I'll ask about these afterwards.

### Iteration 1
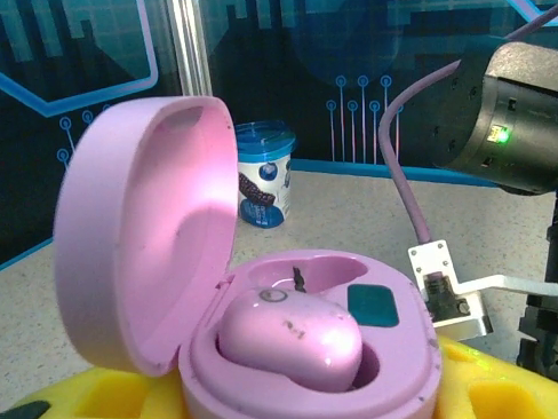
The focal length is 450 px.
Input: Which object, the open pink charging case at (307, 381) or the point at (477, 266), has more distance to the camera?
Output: point at (477, 266)
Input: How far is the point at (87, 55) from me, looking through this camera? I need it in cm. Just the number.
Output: 63
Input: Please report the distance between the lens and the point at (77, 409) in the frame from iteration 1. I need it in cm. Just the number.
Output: 7
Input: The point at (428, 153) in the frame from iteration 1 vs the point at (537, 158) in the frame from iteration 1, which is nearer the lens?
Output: point at (537, 158) in the frame from iteration 1

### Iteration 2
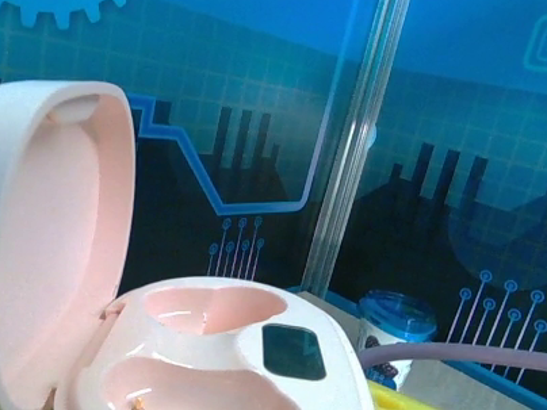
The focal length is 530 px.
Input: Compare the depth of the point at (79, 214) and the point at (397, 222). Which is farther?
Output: point at (397, 222)
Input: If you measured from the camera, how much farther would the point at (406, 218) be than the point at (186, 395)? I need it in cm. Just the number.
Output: 85
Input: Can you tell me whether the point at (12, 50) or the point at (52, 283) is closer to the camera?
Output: point at (52, 283)
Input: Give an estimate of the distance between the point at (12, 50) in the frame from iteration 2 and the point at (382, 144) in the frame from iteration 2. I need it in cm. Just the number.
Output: 64
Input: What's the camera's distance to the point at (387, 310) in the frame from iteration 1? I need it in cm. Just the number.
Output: 8
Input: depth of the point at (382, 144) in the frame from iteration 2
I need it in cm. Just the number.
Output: 94
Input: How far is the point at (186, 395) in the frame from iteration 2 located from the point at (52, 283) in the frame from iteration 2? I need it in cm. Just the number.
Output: 3
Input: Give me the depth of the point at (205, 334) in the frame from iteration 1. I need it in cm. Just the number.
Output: 8
